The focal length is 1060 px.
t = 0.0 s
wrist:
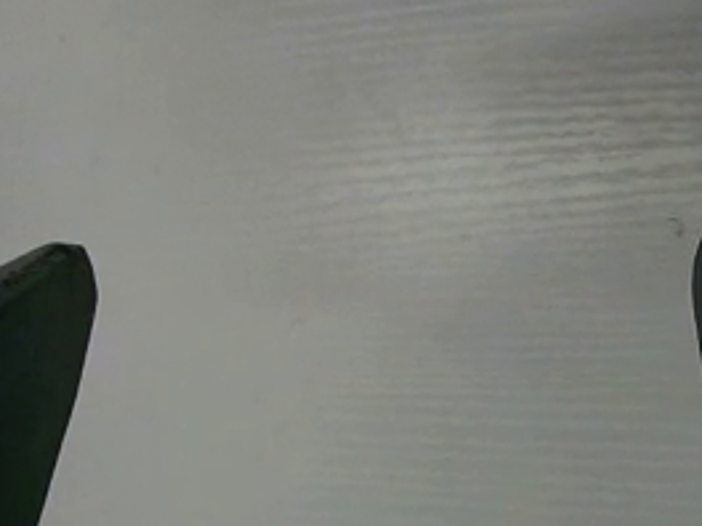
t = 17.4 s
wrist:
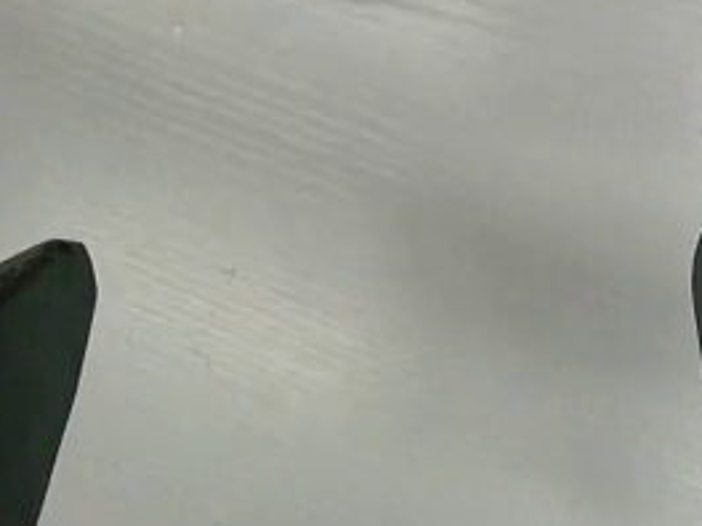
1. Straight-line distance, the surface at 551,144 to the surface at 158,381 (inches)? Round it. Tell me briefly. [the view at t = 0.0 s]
roughly 6in
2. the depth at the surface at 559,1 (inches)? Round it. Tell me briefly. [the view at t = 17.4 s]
10in from the camera.
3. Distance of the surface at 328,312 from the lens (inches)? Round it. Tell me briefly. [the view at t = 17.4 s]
The surface at 328,312 sits about 12in away.
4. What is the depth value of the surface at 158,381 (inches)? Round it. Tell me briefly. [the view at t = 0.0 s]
Estimated at 12in.
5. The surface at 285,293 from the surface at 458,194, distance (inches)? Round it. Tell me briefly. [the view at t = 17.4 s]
Just about 2in.
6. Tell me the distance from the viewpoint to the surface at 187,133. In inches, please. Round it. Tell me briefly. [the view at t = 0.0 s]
Estimated at 10in.
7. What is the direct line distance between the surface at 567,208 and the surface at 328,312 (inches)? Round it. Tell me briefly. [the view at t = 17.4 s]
Looks like 3in.
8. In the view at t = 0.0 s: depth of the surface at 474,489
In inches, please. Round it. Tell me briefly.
The depth is 10in.
